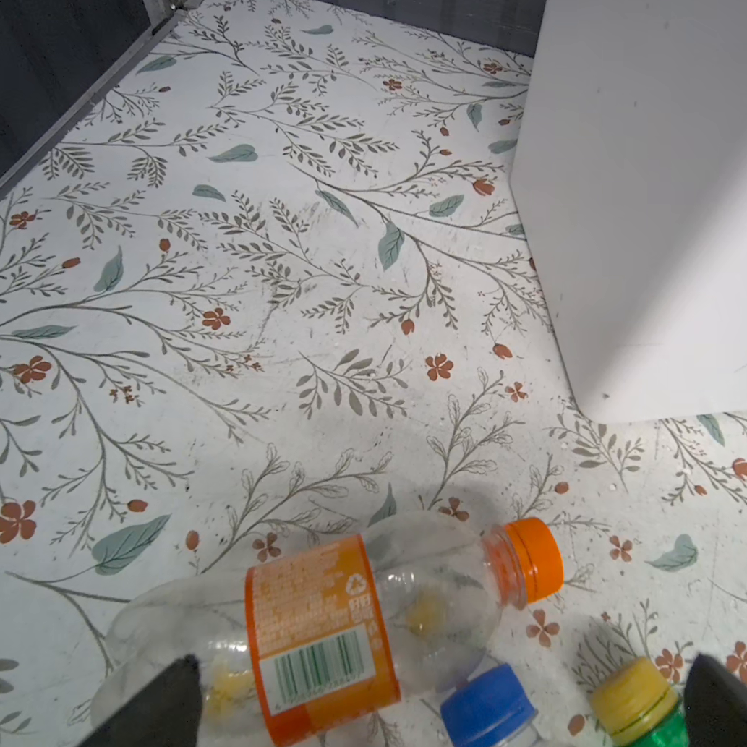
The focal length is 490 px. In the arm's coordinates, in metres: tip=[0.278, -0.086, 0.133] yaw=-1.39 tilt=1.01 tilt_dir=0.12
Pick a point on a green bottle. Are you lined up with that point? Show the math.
Green bottle: at (635, 701)
Where the gripper would land, going straight down: (409, 704)
Error right in the image ≈ 0.086 m
Error up in the image ≈ 0.002 m
Image right, in the arm's axes = (cos(yaw), sin(yaw)) = (cos(-1.39), sin(-1.39)) = (0.180, -0.984)
Image up, in the arm's axes = (-sin(yaw), cos(yaw)) = (0.984, 0.180)
Move = error right × image right + error up × image up = 0.086 × (0.180, -0.984) + 0.002 × (0.984, 0.180) = (0.017, -0.084) m
Target = tip + move = (0.278, -0.086) + (0.017, -0.084) = (0.295, -0.170) m
Distance to move = √(0.017² + (-0.084)²) = 0.086 m
Lined up (within 0.02 m)? 0.086 ≥ 0.02, so no
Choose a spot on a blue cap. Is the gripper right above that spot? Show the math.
Blue cap: at (485, 710)
Where the gripper would land, going straight down: (409, 704)
Error right in the image ≈ 0.025 m
Error up in the image ≈ -0.002 m
Image right, in the arm's axes = (cos(yaw), sin(yaw)) = (cos(-1.39), sin(-1.39)) = (0.180, -0.984)
Image up, in the arm's axes = (-sin(yaw), cos(yaw)) = (0.984, 0.180)
Move = error right × image right + error up × image up = 0.025 × (0.180, -0.984) + (-0.002) × (0.984, 0.180) = (0.003, -0.025) m
Target = tip + move = (0.278, -0.086) + (0.003, -0.025) = (0.281, -0.111) m
Distance to move = √(0.003² + (-0.025)²) = 0.025 m
Lined up (within 0.02 m)? 0.025 ≥ 0.02, so no
